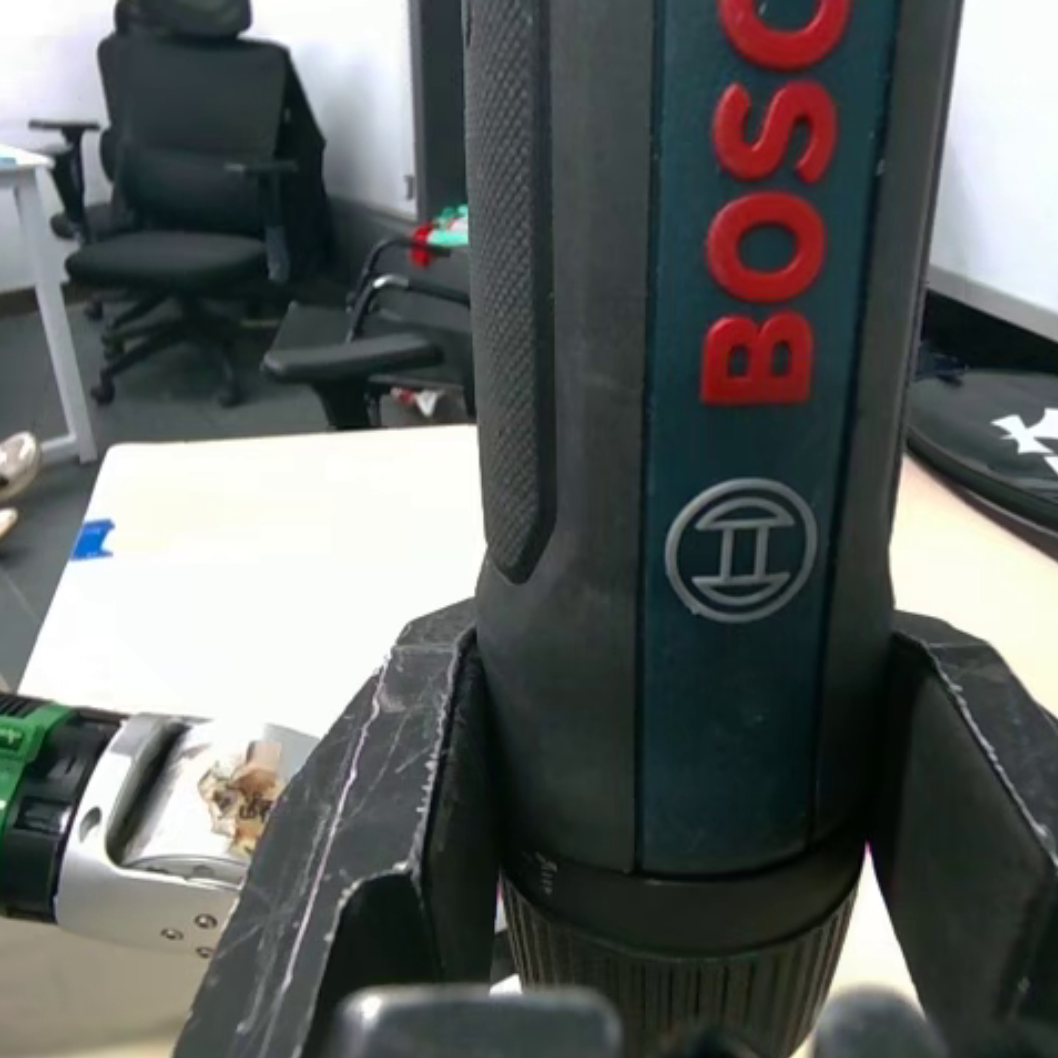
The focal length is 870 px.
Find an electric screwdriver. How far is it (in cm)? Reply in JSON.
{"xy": [702, 178], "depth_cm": 5.8}
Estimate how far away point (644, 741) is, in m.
0.070
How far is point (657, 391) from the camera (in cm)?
6.1
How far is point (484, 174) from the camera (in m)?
0.063
